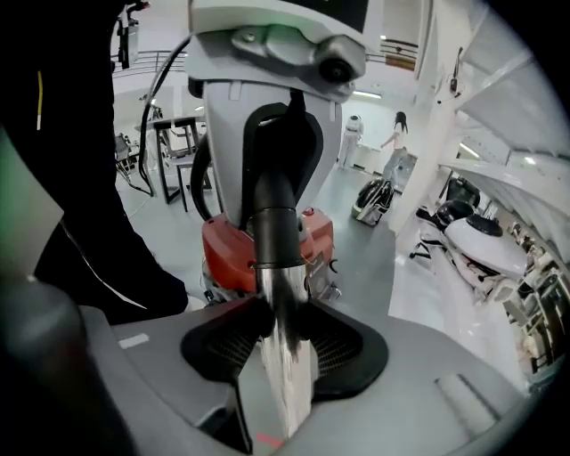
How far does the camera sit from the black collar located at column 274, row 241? 91 mm.
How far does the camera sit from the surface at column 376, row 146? 3209 mm.
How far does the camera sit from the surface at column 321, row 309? 77 mm.
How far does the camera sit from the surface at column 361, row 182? 2415 mm.
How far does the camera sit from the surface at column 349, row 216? 1221 mm.
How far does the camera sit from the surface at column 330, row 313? 71 mm.
